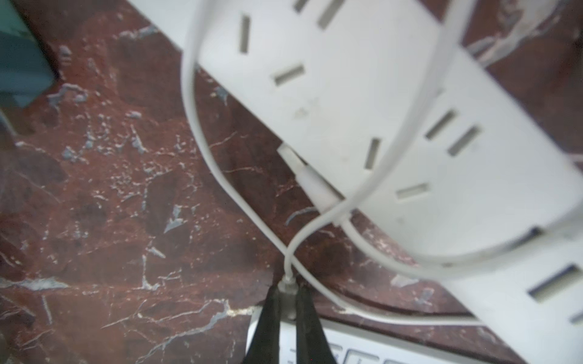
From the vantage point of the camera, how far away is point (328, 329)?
0.10 meters

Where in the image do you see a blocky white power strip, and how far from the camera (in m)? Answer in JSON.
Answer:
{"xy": [363, 94], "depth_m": 0.049}

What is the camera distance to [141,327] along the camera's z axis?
0.391 ft

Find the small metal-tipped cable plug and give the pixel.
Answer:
[288,286]

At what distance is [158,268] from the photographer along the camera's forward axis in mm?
105

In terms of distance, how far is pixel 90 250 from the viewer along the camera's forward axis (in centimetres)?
10.9

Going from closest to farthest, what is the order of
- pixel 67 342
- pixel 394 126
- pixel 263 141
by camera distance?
pixel 394 126, pixel 263 141, pixel 67 342

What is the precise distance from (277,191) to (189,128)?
4.3cm

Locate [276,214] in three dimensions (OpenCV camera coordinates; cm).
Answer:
(-0.4, 1.4, 8.8)

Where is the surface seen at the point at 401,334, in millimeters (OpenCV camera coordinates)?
(54, 68, 96)

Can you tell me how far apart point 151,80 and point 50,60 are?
0.04 metres

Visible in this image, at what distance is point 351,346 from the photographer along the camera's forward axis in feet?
0.32

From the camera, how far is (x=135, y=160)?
90mm

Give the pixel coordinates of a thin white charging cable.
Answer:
[196, 133]

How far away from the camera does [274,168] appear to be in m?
0.08

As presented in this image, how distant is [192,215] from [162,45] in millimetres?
64

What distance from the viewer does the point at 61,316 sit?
12.7cm

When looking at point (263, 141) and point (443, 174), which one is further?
point (263, 141)

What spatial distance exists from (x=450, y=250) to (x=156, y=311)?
14.0cm

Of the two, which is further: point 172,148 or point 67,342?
point 67,342

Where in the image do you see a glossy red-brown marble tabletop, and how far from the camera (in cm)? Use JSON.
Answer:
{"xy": [110, 204], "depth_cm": 9.9}
